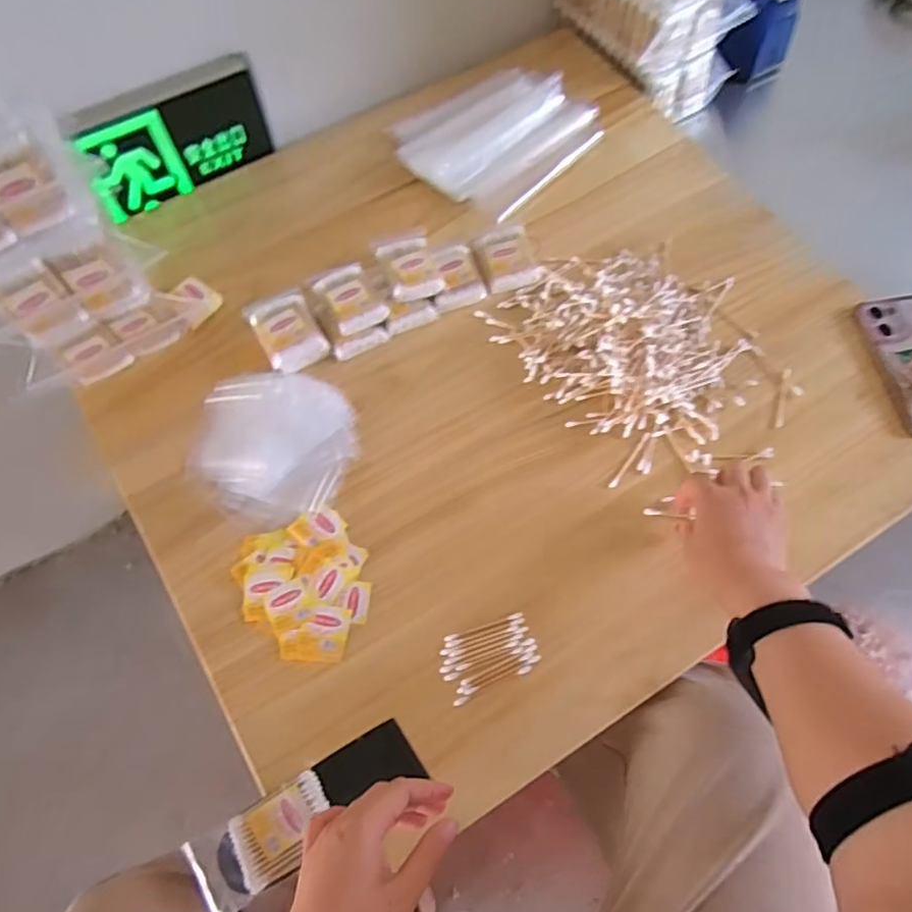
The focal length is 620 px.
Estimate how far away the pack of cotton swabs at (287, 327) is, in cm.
65.2
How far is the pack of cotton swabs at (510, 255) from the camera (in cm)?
68.8
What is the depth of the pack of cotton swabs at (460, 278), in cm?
69.1
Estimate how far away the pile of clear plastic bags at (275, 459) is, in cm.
61.7
